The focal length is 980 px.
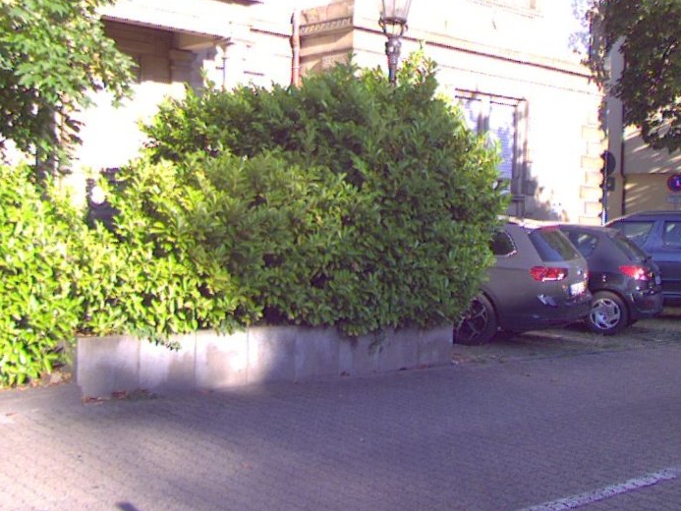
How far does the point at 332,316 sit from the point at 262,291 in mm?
730

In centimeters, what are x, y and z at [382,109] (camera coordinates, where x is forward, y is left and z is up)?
(939, -39, 136)

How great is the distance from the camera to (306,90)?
9.67 meters

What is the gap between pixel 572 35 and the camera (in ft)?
67.9

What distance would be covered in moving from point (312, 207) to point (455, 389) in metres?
1.89

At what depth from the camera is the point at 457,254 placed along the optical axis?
9216mm

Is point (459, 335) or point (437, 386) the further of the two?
point (459, 335)

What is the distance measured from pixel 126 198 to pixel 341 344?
2434 mm

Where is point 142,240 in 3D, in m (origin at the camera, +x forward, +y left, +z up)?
(7.36, 1.51, 0.11)

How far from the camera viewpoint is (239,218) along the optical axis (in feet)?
25.1

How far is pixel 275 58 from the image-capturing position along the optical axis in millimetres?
17322

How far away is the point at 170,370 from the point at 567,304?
5.26 meters

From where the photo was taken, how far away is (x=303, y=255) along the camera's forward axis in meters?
8.07

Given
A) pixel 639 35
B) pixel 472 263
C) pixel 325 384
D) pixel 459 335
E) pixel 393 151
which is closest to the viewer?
pixel 325 384

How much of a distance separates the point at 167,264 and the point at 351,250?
1.75m

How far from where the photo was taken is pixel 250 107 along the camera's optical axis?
394 inches

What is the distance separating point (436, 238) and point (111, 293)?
3.10 m

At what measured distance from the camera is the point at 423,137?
28.7 feet

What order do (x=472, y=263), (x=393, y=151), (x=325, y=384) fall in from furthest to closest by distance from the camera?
(x=472, y=263) > (x=393, y=151) > (x=325, y=384)

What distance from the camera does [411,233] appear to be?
8.71 meters

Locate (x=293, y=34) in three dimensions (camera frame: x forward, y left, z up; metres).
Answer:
(17.49, 0.86, 3.82)

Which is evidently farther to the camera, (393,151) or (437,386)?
(393,151)

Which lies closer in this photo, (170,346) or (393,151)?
(170,346)
